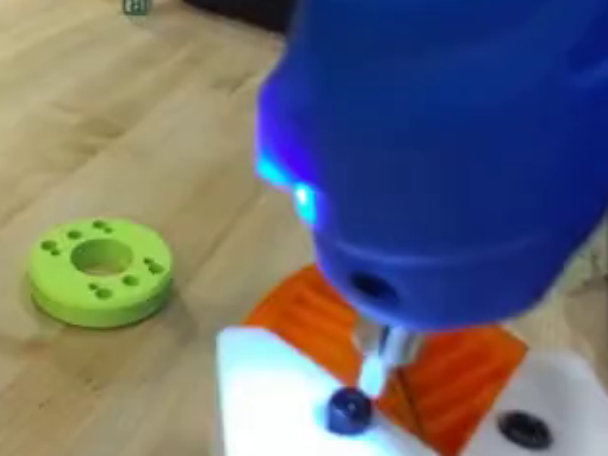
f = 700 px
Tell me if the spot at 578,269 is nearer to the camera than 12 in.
No.
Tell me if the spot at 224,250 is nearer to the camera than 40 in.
Yes.
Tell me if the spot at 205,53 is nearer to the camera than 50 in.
Yes.
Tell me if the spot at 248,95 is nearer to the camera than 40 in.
Yes.
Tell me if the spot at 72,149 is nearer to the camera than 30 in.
Yes.
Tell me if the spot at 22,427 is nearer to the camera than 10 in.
No.
